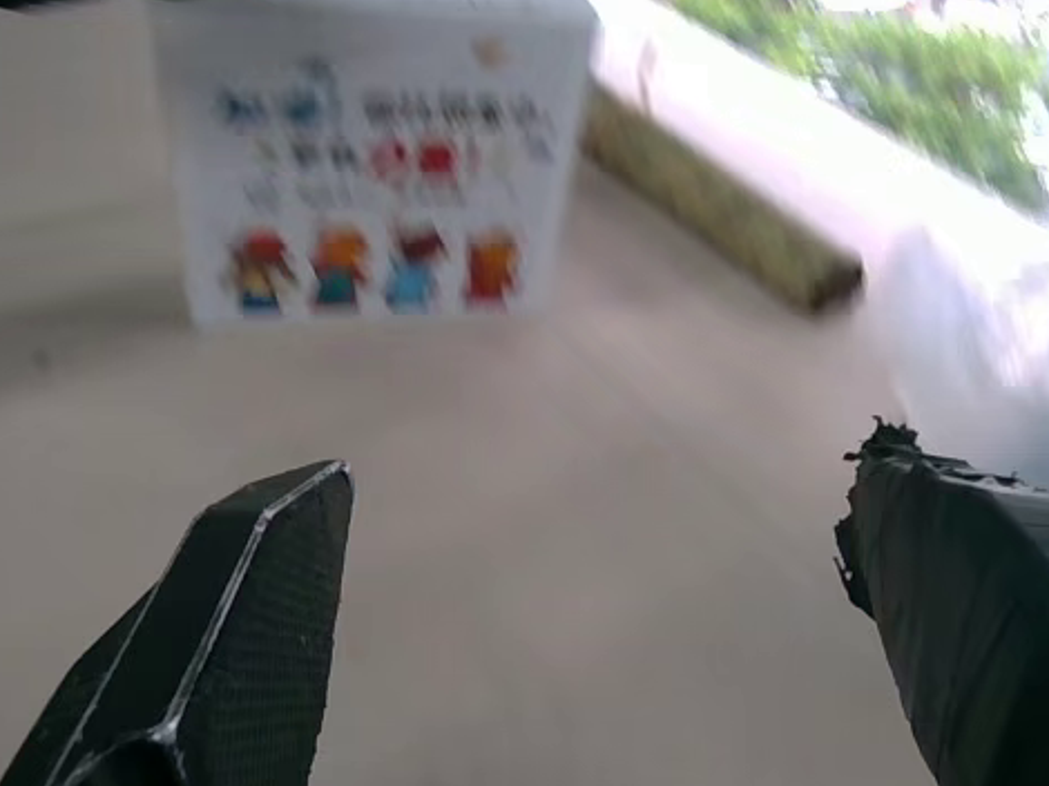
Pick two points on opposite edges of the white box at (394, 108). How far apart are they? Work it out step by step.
True size ≈ 16.8 cm
Edges: (168, 117), (583, 102)
Size in the image = sqrt((583 - 168)^2 + (117 - 102)^2) = 415 px
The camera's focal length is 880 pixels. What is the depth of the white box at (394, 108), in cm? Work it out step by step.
Depth = focal length * true size / size in the image = 880 * 16.8 / 415 = 35.6 cm
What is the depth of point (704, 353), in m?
0.448
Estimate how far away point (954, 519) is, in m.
0.081
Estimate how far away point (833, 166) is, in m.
0.601
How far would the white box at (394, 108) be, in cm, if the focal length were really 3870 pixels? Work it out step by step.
Depth = focal length * true size / size in the image = 3870 * 16.8 / 415 = 156.7 cm
